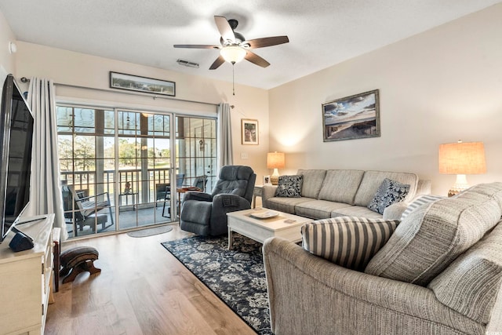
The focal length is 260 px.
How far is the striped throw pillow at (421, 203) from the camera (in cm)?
181.2
